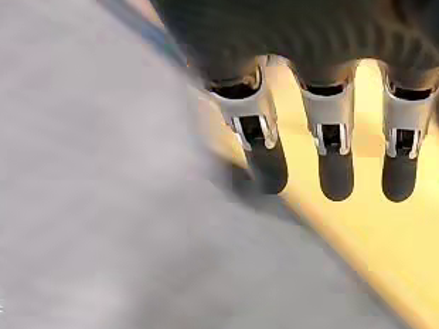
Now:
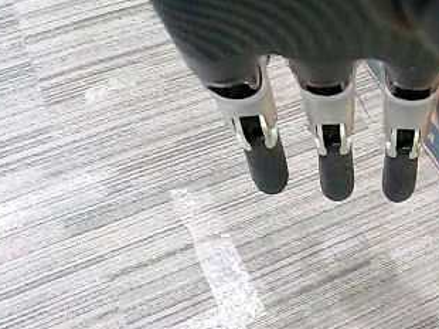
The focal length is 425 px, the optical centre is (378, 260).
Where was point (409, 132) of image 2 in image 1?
on the gripper
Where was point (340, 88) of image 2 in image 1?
on the gripper
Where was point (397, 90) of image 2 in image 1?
on the gripper
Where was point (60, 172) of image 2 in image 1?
out of view
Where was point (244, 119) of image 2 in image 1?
on the gripper
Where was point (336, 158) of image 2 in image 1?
on the gripper
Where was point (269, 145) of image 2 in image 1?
on the gripper
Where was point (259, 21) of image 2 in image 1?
on the gripper
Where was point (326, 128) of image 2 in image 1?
on the gripper
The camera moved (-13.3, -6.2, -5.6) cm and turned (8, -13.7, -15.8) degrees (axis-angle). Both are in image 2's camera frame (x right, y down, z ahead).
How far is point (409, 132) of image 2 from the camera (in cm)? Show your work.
In image 1: it moves with the camera, so can't triangulate
Estimated depth ~ 14.9 cm
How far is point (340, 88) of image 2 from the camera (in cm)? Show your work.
In image 1: it moves with the camera, so can't triangulate
Estimated depth ~ 13.5 cm
